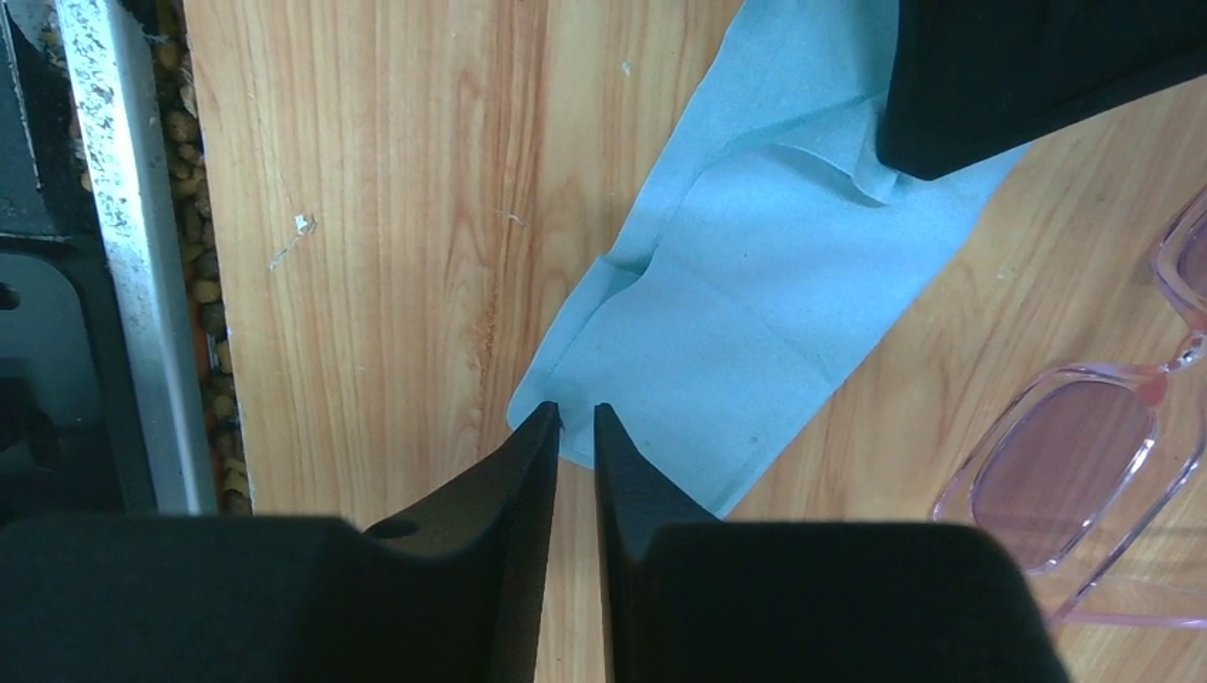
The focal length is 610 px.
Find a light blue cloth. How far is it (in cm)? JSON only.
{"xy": [786, 242], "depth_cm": 13.9}
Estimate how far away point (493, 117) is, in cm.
12.8
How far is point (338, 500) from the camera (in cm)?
16.2
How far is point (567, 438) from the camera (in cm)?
15.8
